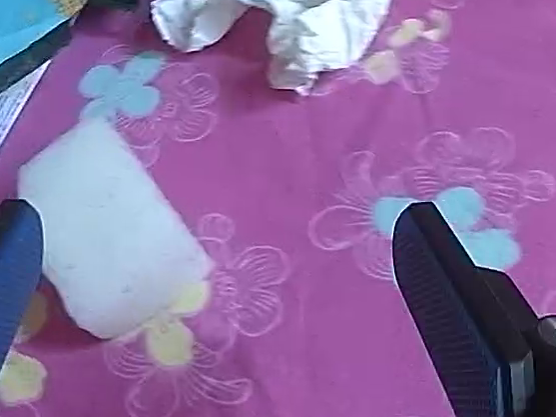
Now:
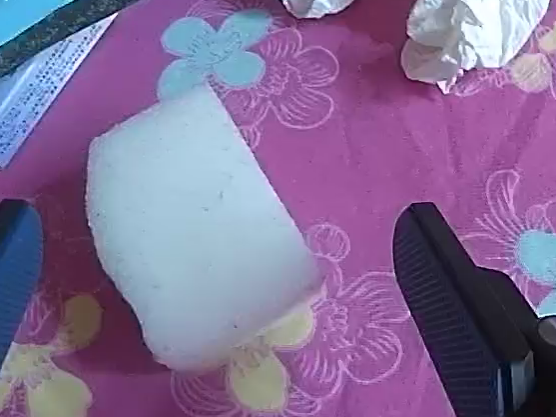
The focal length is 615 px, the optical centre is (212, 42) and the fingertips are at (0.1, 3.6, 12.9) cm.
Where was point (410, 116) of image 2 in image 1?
[277, 118]
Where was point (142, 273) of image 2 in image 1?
[62, 265]
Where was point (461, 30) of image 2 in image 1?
[300, 42]
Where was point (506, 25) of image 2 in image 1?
[349, 31]
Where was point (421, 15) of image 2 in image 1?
[279, 35]
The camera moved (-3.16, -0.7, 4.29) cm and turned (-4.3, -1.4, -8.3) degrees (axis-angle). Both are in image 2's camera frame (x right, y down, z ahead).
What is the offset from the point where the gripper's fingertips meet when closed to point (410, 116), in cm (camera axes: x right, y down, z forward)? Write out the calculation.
Match in image 1: (277, 118)
Lens distortion: small
With the camera's turn undone = (277, 118) rotated by (4.3, 1.4, 8.3) degrees = (283, 81)
Parallax in x = 283 - 410 = -127 px
Pixels from centre = 283 - 212 = 71 px
Depth = (focal length × move right - pixels from centre × move ahead) / parallax = (615 × (-3.16) - 71 × 4.29) / (-127) = (-1943.4 - 304.59) / (-127) = -2247.99 / (-127) = 17.7 cm
Right of the camera ≈ 5.9 cm
Down from the camera ≈ 2.2 cm
From the fingertips = (right, down, depth) - fingertips = (5.9, 2.2, 17.7) - (0.1, 3.6, 12.9) = (5.8, -1.4, 4.8) cm
Between the fingers? no
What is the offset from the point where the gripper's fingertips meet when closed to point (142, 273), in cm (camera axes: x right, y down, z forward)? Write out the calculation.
Match in image 1: (62, 265)
Lens distortion: too large to triangulate
Estimated depth ≈ 12.5 cm
Right of the camera ≈ -1.5 cm
Down from the camera ≈ 5.0 cm
From the fingertips = (right, down, depth) - fingertips = (-1.5, 5.0, 12.5) - (0.1, 3.6, 12.9) = (-1.6, 1.4, -0.4) cm
Between the fingers? maybe
